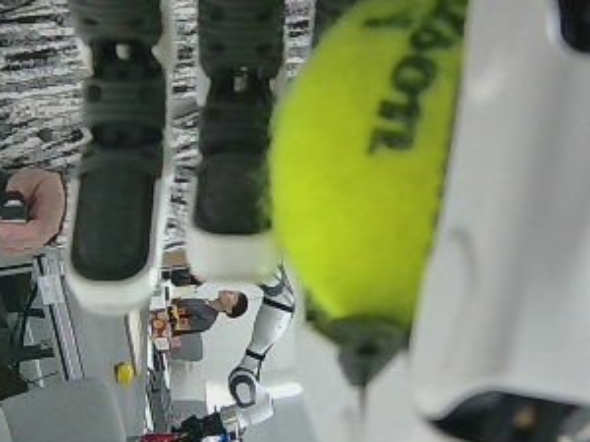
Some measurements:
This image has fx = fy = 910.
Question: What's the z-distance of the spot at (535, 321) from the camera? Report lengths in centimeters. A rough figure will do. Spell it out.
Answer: eight centimetres

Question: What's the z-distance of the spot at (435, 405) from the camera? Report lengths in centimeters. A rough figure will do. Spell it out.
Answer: eight centimetres

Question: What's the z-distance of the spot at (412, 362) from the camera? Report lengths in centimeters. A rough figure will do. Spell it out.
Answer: nine centimetres

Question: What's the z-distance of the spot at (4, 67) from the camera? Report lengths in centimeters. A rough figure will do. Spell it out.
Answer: one hundred nine centimetres

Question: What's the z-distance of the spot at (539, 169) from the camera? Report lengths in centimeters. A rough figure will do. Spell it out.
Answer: seven centimetres

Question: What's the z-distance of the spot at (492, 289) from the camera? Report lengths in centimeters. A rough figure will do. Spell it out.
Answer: eight centimetres

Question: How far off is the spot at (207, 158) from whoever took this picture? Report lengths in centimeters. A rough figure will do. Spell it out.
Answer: nineteen centimetres

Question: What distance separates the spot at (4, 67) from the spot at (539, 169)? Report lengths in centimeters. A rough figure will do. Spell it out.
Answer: one hundred ten centimetres

